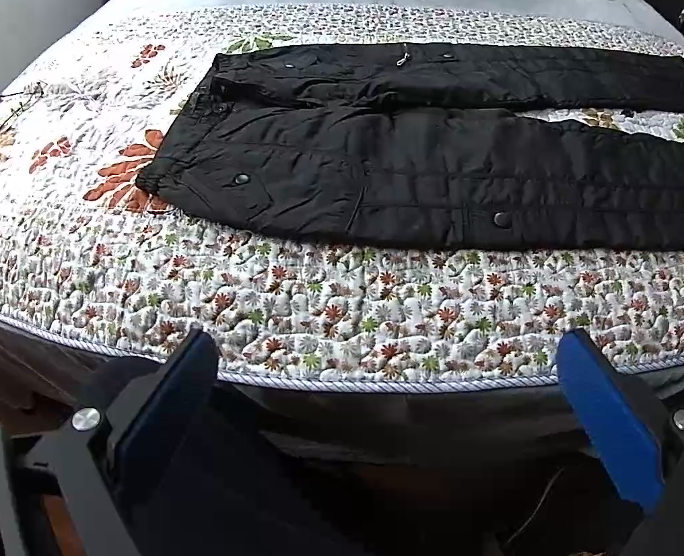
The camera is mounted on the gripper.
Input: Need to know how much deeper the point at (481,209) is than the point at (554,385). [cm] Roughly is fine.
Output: about 7 cm
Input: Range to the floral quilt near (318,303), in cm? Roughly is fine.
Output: about 37 cm
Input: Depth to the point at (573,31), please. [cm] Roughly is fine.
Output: about 67 cm
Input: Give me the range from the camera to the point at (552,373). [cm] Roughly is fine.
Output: about 33 cm
